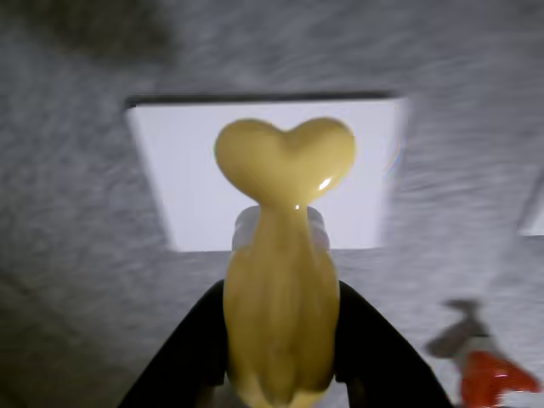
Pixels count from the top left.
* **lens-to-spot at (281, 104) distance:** 222 mm
